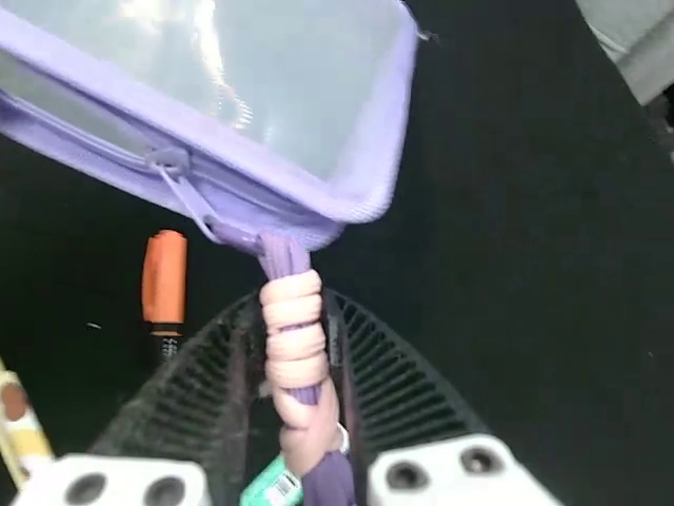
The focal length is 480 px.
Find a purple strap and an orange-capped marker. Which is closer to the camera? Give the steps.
Purple strap: at (329, 482), depth ≈ 10.8 cm
Orange-capped marker: at (164, 268), depth ≈ 21.0 cm
Compare the depths: 10.8 < 21.0
Closer to the camera: purple strap
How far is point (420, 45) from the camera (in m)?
0.280
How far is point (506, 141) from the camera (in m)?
0.285
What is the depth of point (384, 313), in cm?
24.5
